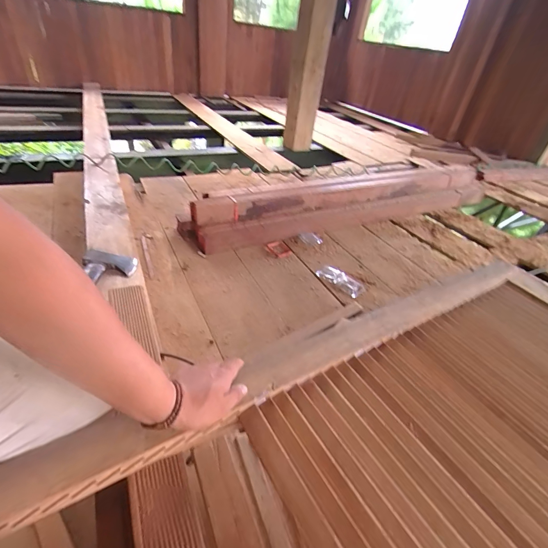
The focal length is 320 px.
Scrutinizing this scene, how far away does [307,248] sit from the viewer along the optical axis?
1145 millimetres

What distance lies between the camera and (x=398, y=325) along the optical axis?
63.7 cm

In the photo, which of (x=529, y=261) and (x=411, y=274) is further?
(x=529, y=261)

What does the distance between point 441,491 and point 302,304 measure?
546mm

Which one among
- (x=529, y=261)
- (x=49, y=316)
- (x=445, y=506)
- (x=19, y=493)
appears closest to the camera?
(x=49, y=316)

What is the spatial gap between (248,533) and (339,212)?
1070 millimetres

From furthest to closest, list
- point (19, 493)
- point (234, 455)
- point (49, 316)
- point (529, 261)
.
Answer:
point (529, 261)
point (234, 455)
point (19, 493)
point (49, 316)

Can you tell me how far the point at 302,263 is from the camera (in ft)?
3.449

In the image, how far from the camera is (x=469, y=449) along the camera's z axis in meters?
0.461

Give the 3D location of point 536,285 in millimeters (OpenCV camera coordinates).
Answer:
(703, 31, 859)

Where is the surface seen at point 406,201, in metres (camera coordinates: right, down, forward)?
(0.595, -0.325, 1.444)

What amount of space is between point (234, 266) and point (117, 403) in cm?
70.2

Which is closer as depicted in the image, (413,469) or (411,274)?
(413,469)

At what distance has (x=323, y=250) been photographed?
1152 millimetres

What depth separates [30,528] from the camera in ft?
1.477

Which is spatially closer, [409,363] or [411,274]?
[409,363]

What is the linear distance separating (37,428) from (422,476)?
468mm

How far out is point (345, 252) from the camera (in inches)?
45.79

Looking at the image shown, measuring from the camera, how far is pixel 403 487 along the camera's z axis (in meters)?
0.403

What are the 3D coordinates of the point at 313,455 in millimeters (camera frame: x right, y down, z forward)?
(52, 236, 419)

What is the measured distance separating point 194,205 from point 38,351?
792mm

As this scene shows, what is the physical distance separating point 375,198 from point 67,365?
1.333 meters

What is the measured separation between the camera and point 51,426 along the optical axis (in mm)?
361
